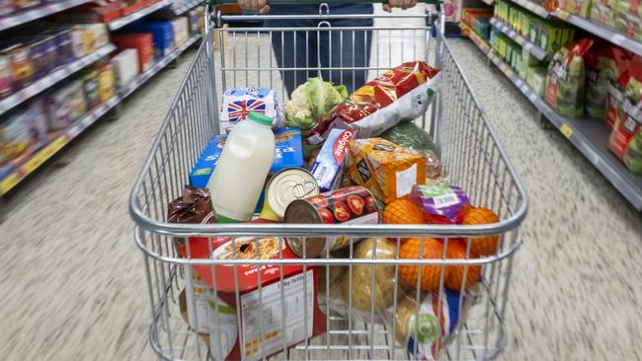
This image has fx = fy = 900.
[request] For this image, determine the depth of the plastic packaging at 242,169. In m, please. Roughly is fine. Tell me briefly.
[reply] Maybe 1.3m.
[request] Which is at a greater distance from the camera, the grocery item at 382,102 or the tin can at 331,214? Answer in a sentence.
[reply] I'd go with the grocery item.
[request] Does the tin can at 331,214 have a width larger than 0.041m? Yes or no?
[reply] Yes.
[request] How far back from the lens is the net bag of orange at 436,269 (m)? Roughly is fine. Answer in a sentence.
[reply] I'd say 1.2m.
